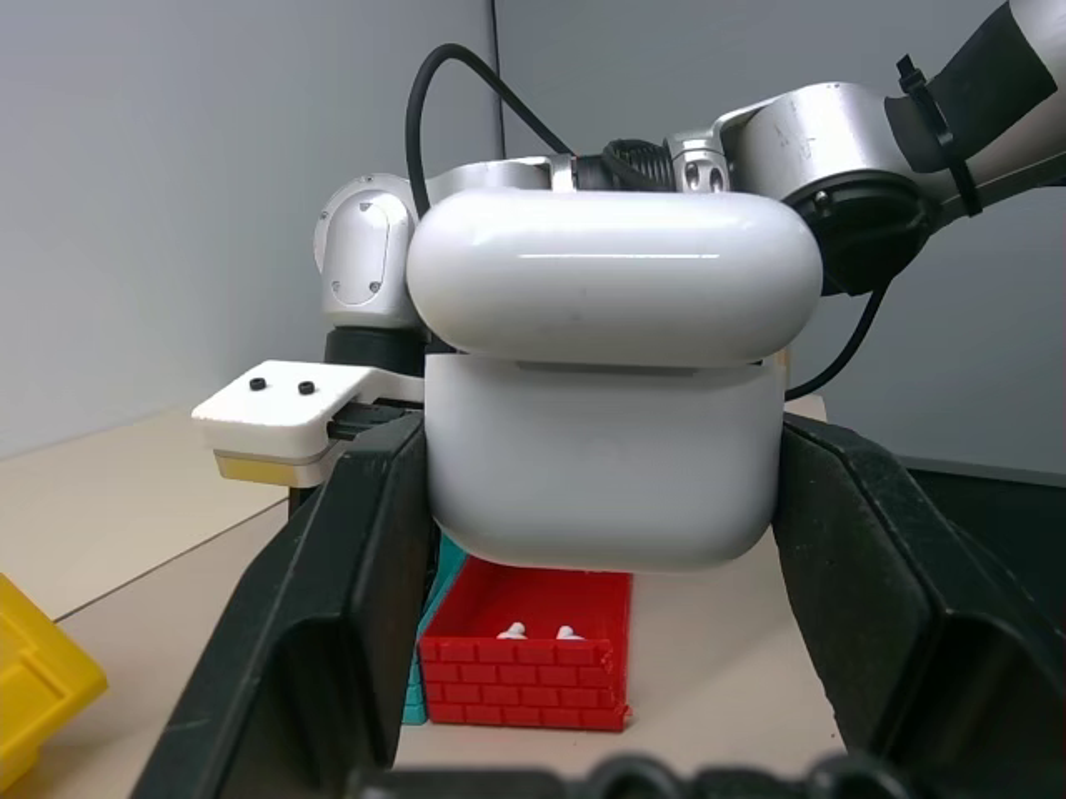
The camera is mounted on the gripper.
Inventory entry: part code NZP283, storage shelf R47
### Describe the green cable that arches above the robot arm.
The arching cable is black, not green.

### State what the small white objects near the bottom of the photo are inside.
The small white objects are inside a red box with a brick pattern.

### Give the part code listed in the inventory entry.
NZP283

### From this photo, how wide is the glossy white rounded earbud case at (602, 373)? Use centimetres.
4.8 cm.

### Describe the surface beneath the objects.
A plain, light beige tabletop

